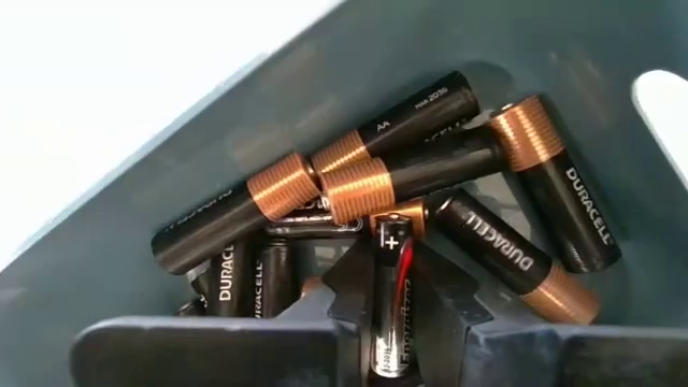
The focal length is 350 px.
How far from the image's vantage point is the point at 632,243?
0.290ft

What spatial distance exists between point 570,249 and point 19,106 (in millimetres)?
200

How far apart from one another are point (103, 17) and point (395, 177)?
0.404 feet

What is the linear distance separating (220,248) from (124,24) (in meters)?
0.093

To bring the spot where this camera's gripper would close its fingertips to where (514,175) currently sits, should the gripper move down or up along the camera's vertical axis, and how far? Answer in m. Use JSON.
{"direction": "up", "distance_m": 0.025}

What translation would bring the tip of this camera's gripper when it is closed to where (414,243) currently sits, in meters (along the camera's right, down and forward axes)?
(0.009, -0.006, -0.012)

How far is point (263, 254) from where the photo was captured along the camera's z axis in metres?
0.101

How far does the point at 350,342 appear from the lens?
0.052 m

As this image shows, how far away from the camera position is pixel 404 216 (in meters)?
0.090

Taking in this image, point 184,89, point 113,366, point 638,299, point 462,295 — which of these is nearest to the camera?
point 113,366

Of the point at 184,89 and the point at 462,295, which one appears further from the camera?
the point at 184,89

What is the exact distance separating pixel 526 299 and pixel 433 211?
0.107 feet

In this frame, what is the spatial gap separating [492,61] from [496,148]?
0.073 feet

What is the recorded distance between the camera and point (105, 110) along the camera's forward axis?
0.129m

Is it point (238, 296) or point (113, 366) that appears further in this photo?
point (238, 296)

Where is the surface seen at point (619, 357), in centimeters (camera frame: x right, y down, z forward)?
(2.7, 1.6, 3.4)

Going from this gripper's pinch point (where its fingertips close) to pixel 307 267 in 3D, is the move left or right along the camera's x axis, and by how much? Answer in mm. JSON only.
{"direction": "left", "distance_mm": 22}

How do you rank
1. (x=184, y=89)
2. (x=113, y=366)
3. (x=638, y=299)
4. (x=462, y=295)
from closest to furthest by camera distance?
(x=113, y=366) → (x=462, y=295) → (x=638, y=299) → (x=184, y=89)

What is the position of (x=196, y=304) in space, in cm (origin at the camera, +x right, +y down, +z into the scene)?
(-4.7, 3.3, 10.8)

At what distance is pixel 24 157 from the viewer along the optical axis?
0.139m

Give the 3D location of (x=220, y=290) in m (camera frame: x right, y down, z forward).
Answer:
(-0.035, 0.026, 0.097)

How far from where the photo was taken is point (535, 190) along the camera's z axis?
89 millimetres

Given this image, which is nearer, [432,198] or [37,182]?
[432,198]

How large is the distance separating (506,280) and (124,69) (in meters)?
0.145

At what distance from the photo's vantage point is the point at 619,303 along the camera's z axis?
93mm

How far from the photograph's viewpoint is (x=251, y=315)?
0.099m

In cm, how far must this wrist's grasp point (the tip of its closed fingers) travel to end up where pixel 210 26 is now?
9.6
